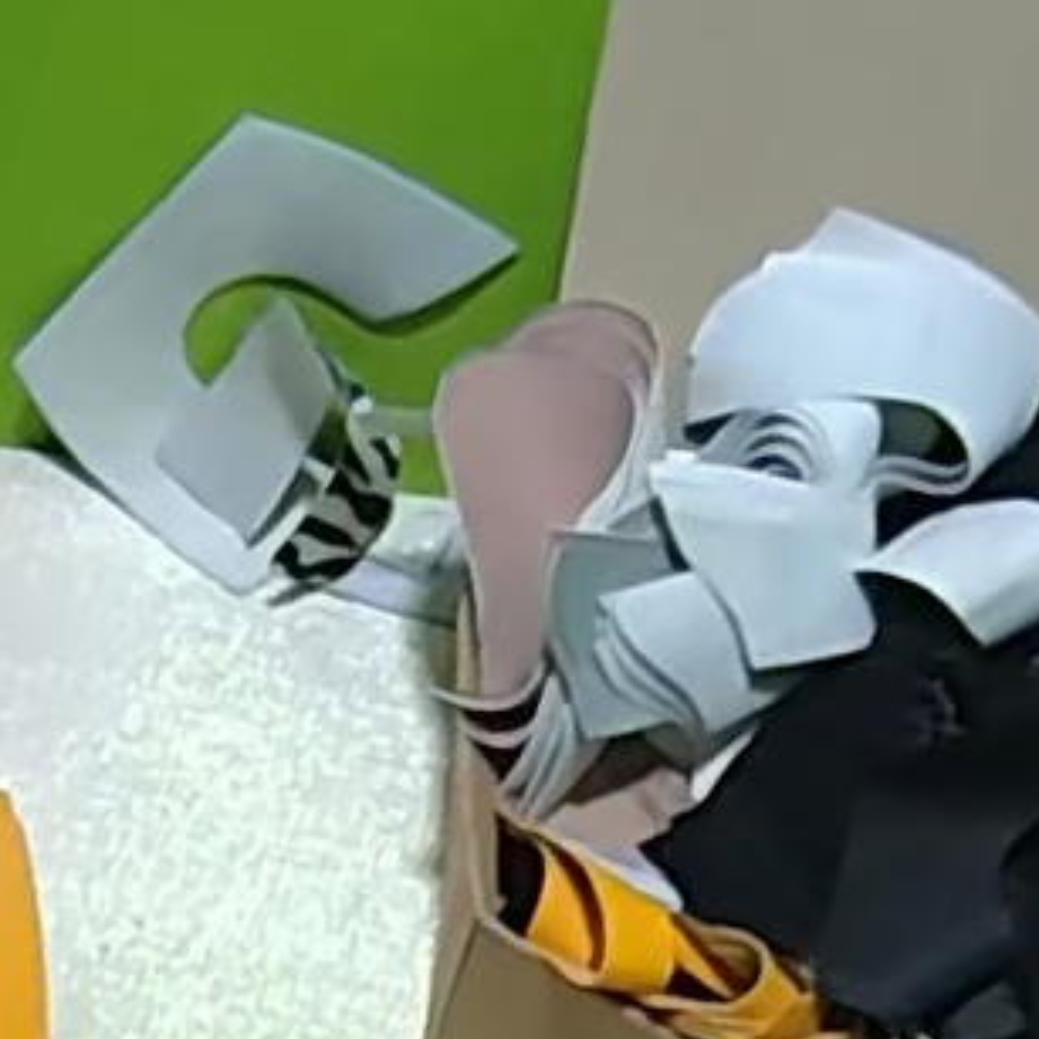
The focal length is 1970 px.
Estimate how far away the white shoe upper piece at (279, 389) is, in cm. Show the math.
Opposite edges: (387, 164), (145, 529)
True span ~ 15.7 cm
Apparent span = sqrt((387 - 145)**2 + (529 - 164)**2) = 438 px
Distance = focal length * true span / apparent span = 1970 * 15.7 / 438 = 70.6 cm
